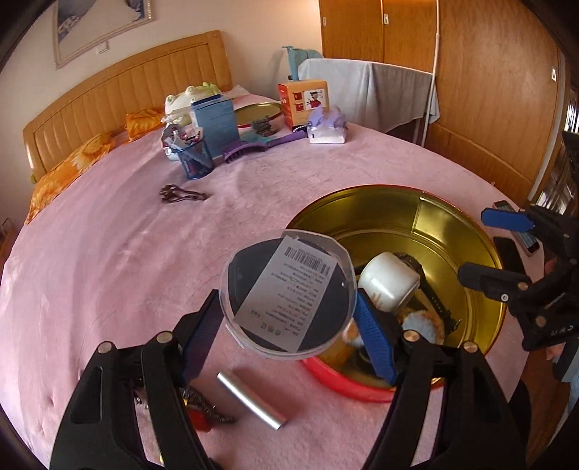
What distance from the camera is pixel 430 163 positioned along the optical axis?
442 millimetres

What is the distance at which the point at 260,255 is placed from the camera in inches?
4.82

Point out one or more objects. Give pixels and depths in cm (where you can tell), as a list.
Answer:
- pink bedspread [108, 253]: 33.8 cm
- round red tin [466, 231]: 22.7 cm
- silver tube [251, 400]: 17.0 cm
- clear round box [289, 297]

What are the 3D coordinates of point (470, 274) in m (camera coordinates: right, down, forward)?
(0.115, 0.023, 0.103)

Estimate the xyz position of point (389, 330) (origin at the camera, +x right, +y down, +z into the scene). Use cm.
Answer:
(4.2, 3.8, 7.8)

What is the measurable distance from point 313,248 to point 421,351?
85mm

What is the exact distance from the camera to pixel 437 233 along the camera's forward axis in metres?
0.282

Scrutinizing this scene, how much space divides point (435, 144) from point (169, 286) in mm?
1807

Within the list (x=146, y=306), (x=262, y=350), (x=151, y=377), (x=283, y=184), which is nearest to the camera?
(x=151, y=377)

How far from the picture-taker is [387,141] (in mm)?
542

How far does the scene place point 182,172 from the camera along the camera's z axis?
1.816 feet

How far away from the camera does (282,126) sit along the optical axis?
0.719 m

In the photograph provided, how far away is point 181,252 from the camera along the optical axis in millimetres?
332

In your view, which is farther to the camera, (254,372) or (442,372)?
(254,372)

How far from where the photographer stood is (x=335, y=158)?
0.503 m

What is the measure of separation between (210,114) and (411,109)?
1.236 m

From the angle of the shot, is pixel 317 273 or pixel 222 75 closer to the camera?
pixel 317 273

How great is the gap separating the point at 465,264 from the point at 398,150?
1.631 ft
